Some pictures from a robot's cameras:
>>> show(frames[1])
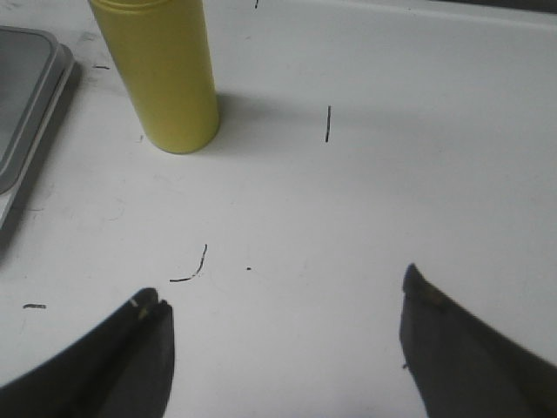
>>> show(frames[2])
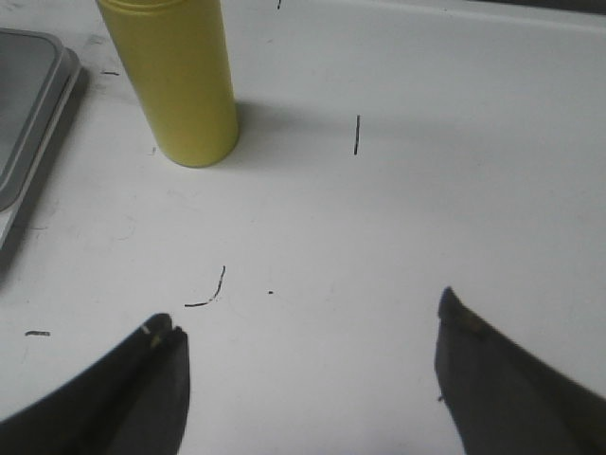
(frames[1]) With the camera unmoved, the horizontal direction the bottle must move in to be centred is right.
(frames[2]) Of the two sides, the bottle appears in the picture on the left.
